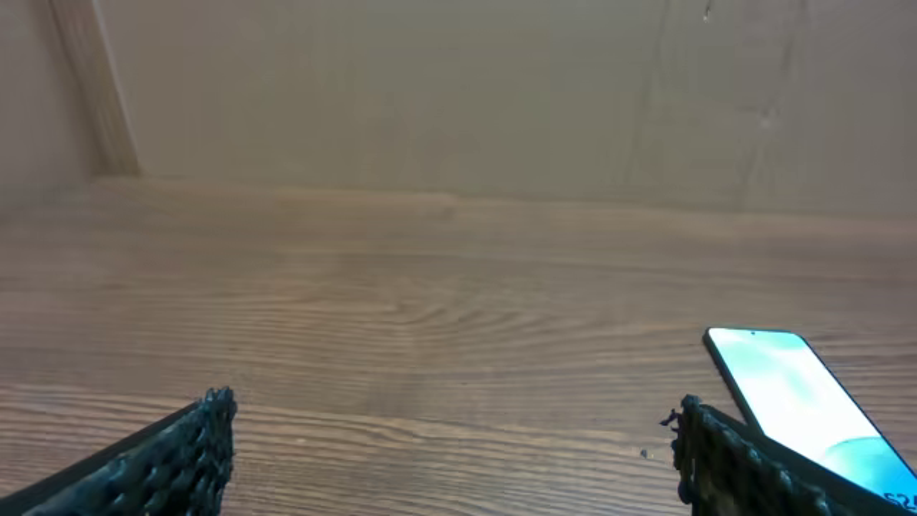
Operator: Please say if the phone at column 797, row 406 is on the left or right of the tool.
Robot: Right
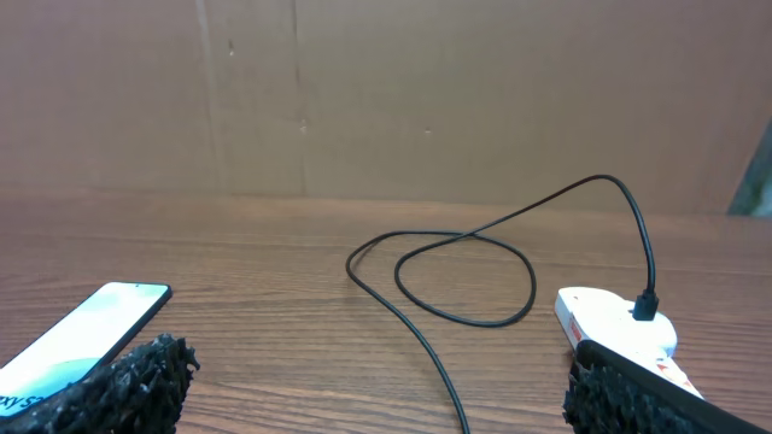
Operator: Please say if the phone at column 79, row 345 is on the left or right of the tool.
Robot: Left
